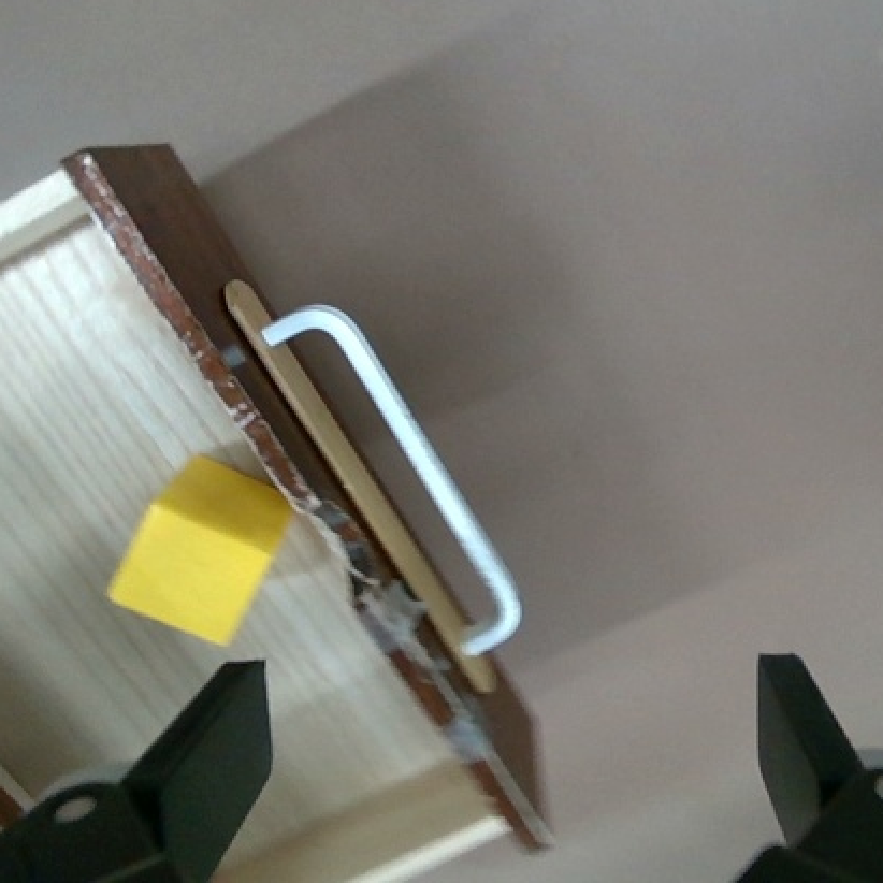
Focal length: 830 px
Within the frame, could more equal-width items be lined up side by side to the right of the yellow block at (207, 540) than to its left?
Yes.

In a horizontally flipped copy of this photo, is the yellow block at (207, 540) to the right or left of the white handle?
Right.

